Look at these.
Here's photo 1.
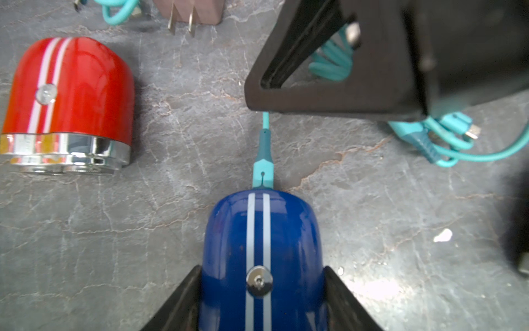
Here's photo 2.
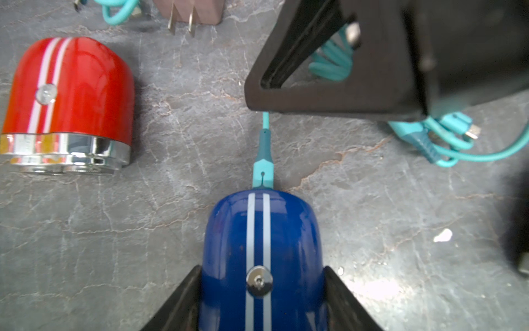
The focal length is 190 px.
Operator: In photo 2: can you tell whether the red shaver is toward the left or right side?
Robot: Left.
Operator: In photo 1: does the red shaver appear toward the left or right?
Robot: Left.
